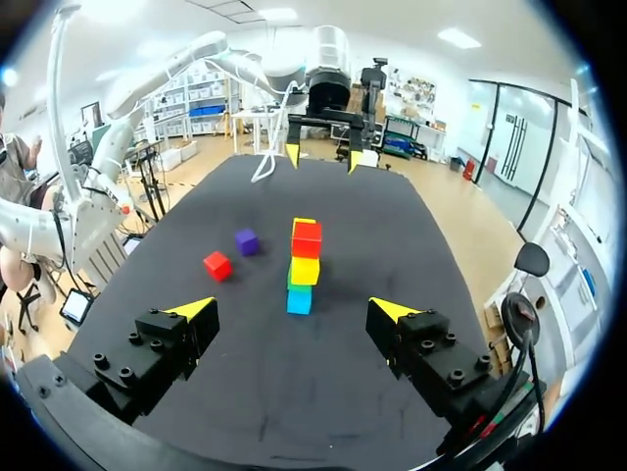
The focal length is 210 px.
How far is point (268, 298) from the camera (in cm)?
28.5
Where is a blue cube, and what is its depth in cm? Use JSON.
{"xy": [299, 299], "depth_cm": 25.7}
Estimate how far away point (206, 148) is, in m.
3.176
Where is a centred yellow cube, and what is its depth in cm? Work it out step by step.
Location: (306, 269)
Opposite edges: (291, 270), (318, 273)
Apparent size = √((318 - 291)² + (273 - 270)²) = 27 px
Actual size ≈ 3.1 cm
Distance = focal length · actual size / apparent size = 210 · 3.1 / 27 = 24.1 cm
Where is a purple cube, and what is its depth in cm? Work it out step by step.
Location: (247, 239)
Opposite edges: (243, 229), (252, 254)
Apparent size = √((252 - 243)² + (254 - 229)²) = 27 px
Actual size ≈ 4.6 cm
Distance = focal length · actual size / apparent size = 210 · 4.6 / 27 = 35.8 cm
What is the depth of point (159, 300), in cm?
25.4
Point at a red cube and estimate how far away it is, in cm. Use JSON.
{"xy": [218, 267], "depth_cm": 28.9}
